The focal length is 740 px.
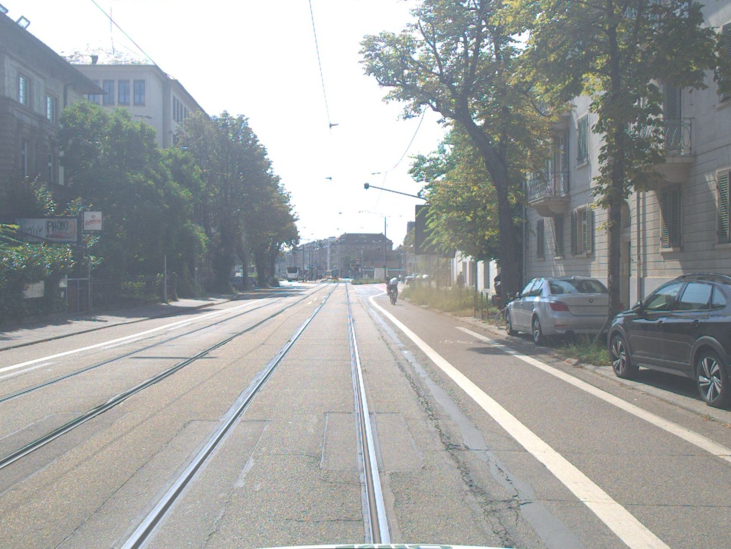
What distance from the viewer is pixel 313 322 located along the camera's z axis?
2442 centimetres

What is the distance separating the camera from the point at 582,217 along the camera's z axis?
95.6 feet

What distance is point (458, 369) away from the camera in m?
12.2

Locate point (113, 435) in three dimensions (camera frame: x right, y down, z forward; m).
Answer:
(-2.41, 1.46, 7.01)

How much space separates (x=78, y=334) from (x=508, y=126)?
14.1 metres

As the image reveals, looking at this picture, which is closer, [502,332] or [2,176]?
[502,332]

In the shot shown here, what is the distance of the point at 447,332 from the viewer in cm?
2014

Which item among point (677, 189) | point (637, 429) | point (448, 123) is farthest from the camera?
point (448, 123)

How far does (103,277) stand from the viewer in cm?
3388

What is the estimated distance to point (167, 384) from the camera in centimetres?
1044

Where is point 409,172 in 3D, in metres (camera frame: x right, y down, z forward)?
(2.47, -5.45, 41.32)

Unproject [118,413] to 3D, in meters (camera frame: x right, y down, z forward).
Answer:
(-2.78, 1.49, 8.26)

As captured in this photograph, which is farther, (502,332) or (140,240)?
(140,240)

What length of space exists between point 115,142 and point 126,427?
32.4 meters

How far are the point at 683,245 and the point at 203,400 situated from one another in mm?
16036

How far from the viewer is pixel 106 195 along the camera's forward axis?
37.4 metres

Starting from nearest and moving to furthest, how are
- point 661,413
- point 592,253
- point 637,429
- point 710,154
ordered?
point 637,429 → point 661,413 → point 710,154 → point 592,253

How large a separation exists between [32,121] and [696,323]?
37648 millimetres

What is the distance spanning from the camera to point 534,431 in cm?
743

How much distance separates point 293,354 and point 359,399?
17.7 feet

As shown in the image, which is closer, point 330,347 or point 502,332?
point 330,347

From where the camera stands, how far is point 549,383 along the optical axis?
35.7ft

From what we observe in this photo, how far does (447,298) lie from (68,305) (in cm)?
1581
